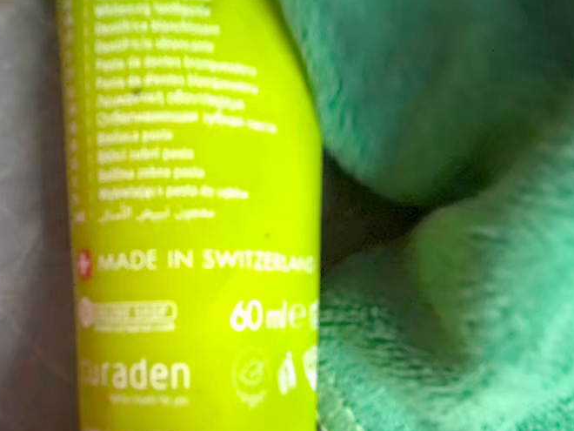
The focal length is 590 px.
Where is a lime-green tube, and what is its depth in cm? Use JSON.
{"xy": [188, 107], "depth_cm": 7.3}
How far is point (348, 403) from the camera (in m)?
0.091
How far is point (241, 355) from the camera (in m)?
0.075
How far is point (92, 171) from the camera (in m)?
0.076
